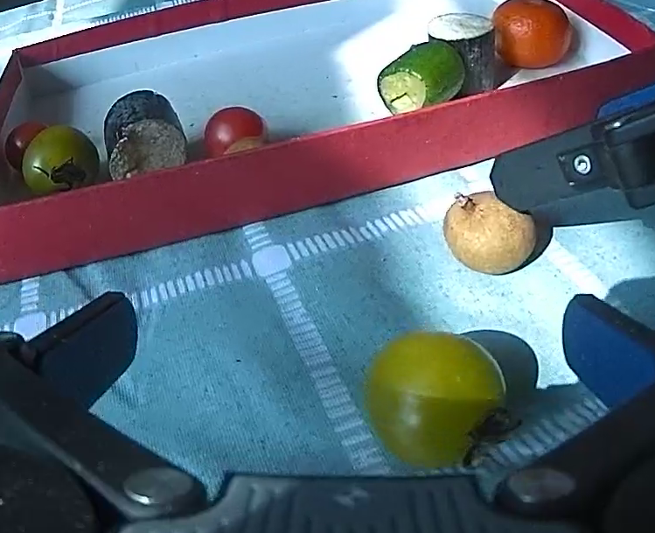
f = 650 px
**Question:** For my depth test, please say which of the point at column 3, row 392 and the point at column 487, row 123 is the farther object.
**Answer:** The point at column 487, row 123

**Question:** Say which is more distant from the camera: the point at column 291, row 64 or the point at column 620, row 73.
**Answer:** The point at column 291, row 64

**Question:** How far from the camera would you say the point at column 491, row 29 is, in cm?
**Answer:** About 28.8 cm

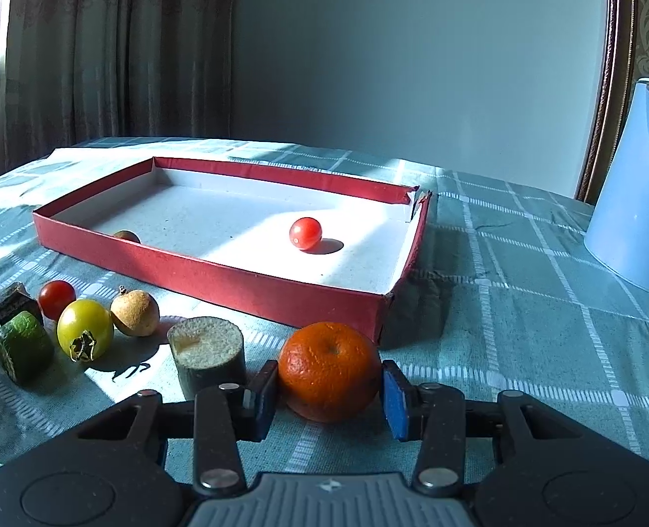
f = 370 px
**Question:** For my depth test, please say which of the point at column 350, row 91 and the point at column 152, row 365 is the farther object.
**Answer:** The point at column 350, row 91

**Question:** Say which is more distant from the camera: the point at column 264, row 149 or the point at column 387, row 435.
**Answer:** The point at column 264, row 149

**Question:** How far from the camera would you say the point at column 94, row 209 is, in cm?
**Answer:** About 33.4 cm

